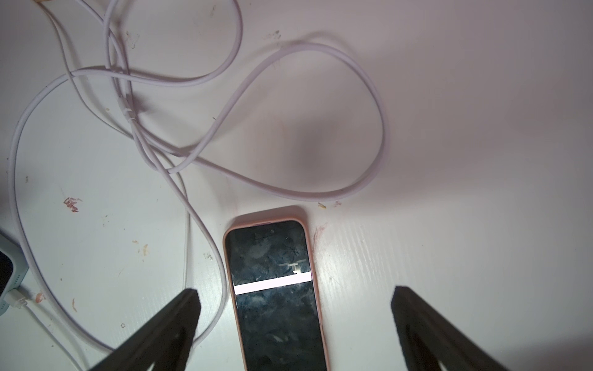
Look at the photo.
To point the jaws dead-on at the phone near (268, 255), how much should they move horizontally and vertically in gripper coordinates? Left: 0.022 m, down: 0.044 m.
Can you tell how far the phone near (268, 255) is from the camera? About 0.179 m.
